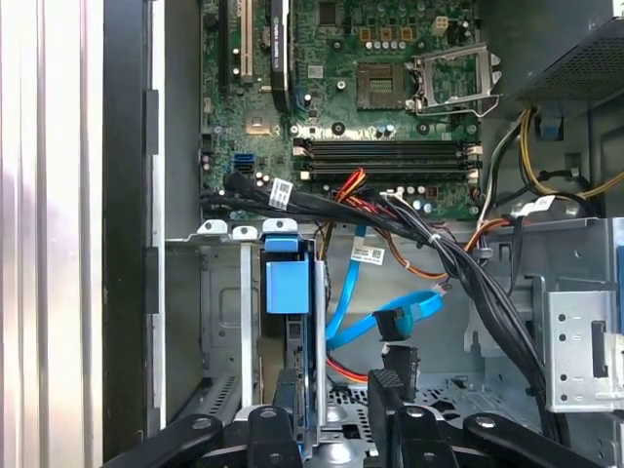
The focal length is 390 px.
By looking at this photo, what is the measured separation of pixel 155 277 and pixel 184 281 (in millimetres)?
118

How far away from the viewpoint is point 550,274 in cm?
24.4

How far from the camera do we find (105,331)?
0.176 metres

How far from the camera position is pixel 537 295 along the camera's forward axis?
10.61 inches

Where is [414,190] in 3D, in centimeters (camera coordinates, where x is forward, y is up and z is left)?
(33.4, 4.1, -9.1)

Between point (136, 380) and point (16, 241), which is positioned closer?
point (136, 380)

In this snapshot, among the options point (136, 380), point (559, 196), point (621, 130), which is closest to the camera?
point (136, 380)

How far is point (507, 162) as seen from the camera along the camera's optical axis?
345mm

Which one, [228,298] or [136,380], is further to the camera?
[228,298]

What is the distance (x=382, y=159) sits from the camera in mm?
330

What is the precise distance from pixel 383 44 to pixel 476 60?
82 mm

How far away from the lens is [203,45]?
1.116 feet

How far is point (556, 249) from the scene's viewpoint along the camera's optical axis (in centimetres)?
23.8

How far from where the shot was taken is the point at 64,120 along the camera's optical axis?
0.353 metres

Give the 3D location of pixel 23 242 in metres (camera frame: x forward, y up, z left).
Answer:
(0.350, -0.004, 0.261)

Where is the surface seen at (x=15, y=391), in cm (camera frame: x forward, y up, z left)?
(34.6, -13.8, 26.6)

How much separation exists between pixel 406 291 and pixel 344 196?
0.127m

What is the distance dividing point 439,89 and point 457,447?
1.016 feet

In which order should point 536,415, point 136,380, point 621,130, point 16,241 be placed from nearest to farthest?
point 136,380, point 536,415, point 621,130, point 16,241

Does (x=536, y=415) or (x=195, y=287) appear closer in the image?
(x=536, y=415)

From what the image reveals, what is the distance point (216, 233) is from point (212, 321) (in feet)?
0.573

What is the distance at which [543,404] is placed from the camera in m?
0.215

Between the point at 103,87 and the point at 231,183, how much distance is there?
0.389ft
